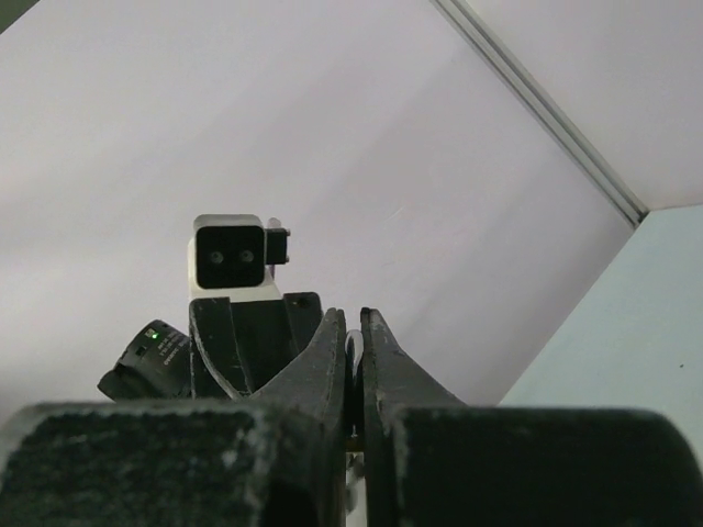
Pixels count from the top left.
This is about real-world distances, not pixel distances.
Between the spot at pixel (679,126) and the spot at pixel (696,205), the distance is 148 mm.
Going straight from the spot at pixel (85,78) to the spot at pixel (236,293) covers 602 mm.
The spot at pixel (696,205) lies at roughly 748 mm from the camera.
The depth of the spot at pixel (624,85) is 696 mm.
